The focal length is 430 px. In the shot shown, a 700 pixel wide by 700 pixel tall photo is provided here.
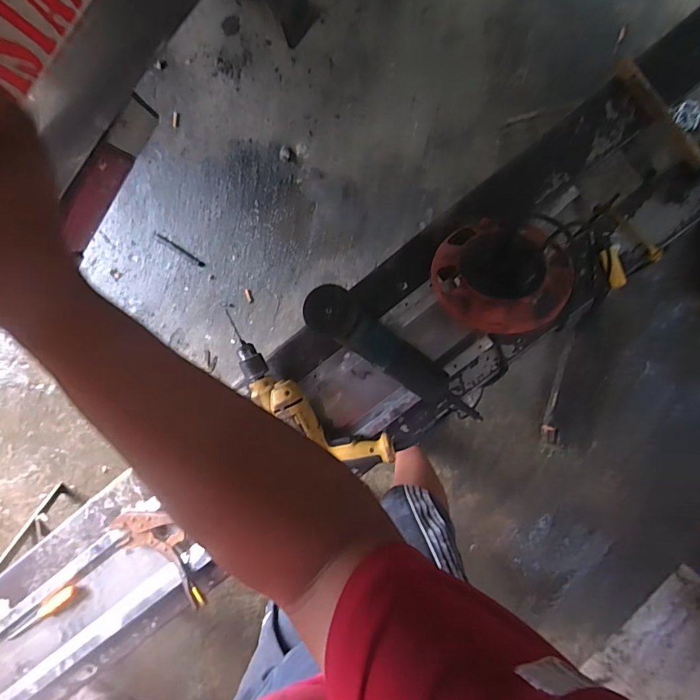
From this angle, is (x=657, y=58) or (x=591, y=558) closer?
(x=657, y=58)

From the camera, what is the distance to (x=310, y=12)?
571 mm

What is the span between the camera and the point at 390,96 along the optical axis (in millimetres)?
1164

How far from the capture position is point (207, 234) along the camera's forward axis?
1217 millimetres

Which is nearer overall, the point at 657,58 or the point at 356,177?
the point at 657,58

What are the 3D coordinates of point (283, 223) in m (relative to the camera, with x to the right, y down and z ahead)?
(-0.188, -0.359, 1.212)

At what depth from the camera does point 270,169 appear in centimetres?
119.6

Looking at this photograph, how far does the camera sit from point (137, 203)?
121.0cm

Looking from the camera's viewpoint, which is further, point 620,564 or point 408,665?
point 620,564

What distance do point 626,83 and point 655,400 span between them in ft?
2.96

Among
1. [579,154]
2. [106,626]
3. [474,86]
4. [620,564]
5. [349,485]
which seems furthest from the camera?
[620,564]

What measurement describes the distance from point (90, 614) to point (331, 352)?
67.2 cm

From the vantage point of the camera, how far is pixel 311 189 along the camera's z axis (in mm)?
1195

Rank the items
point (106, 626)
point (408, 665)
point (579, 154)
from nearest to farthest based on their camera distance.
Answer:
point (408, 665) < point (579, 154) < point (106, 626)

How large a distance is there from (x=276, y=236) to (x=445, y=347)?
2.227ft

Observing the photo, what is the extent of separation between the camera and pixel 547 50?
111.8cm

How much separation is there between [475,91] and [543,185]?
0.62 metres

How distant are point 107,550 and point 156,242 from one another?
809 mm

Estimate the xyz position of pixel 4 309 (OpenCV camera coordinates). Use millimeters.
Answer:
(-172, -20, 214)

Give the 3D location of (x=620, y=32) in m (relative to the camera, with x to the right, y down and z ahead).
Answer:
(0.688, -0.810, 1.092)

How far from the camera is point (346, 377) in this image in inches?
29.57

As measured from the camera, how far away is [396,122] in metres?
1.17

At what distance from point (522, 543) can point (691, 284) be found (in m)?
0.86
